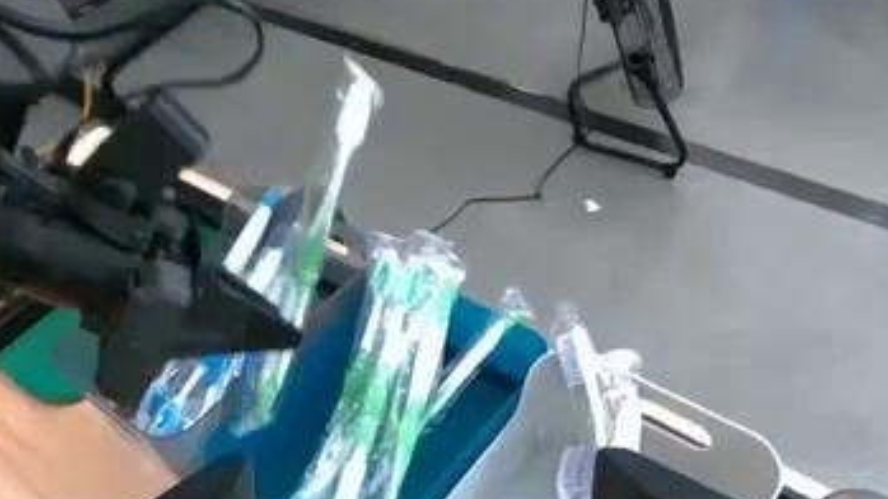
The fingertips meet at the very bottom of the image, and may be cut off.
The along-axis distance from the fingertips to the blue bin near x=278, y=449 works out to 14.2 inches.
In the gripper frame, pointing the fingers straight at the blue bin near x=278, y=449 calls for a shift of 2.4 inches to the left and 7.4 inches down.
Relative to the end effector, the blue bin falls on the left.
